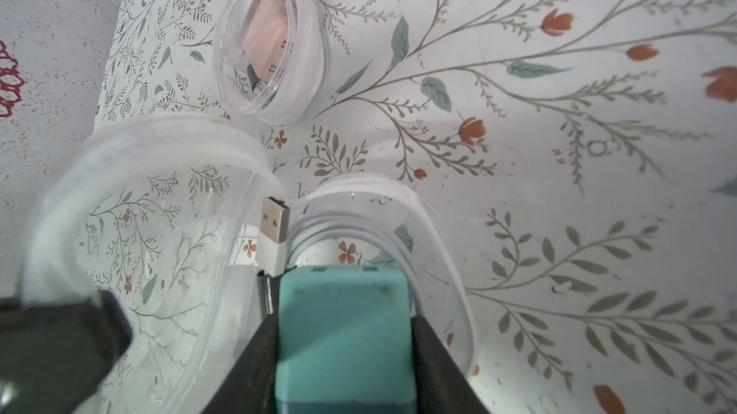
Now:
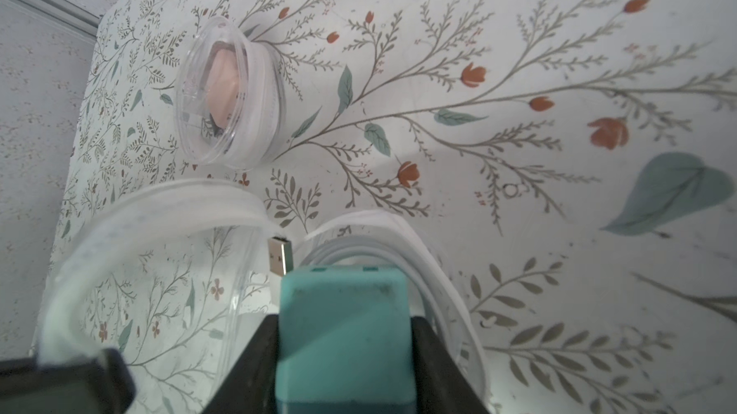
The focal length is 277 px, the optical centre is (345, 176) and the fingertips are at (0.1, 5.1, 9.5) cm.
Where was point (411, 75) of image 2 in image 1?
[480, 24]
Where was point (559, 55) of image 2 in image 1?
out of view
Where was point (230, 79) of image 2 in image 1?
[276, 26]
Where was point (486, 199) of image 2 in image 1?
[566, 158]
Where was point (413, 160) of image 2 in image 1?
[478, 116]
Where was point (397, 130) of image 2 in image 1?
[460, 84]
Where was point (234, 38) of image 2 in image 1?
out of view
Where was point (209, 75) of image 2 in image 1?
[251, 22]
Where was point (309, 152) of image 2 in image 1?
[355, 109]
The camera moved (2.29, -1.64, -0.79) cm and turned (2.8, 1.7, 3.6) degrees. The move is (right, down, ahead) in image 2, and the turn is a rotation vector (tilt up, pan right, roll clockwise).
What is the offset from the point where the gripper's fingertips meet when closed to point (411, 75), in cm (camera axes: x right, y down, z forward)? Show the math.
Match in image 1: (480, 24)
Lens distortion: small
Corrected for the turn = (480, 24) rotated by (-2.8, -1.7, -3.6) degrees = (458, 35)
Parallax in x = 458 - 411 = 47 px
Pixels from centre = 458 - 345 = 113 px
Depth = (focal length * move right - pixels from centre * move ahead) / parallax = (277 * 2.29 - 113 * (-0.79)) / 47 = (634.33 - (-89.27)) / 47 = 723.6 / 47 = 15.4 cm
Right of the camera: about 3.7 cm
Down from the camera: about -5.2 cm
From the fingertips = (right, down, depth) - fingertips = (3.7, -5.2, 15.4) - (0.1, 5.1, 9.5) = (3.6, -10.3, 5.9) cm
Is that point where the fingertips would close? no
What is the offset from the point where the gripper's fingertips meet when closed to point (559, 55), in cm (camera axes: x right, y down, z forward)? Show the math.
Match in image 1: out of view, so can't triangulate
Estimated depth: about 11.6 cm
Right of the camera: about 9.0 cm
Down from the camera: about -4.8 cm
From the fingertips = (right, down, depth) - fingertips = (9.0, -4.8, 11.6) - (0.1, 5.1, 9.5) = (8.9, -9.9, 2.1) cm
Is that point where the fingertips would close? no
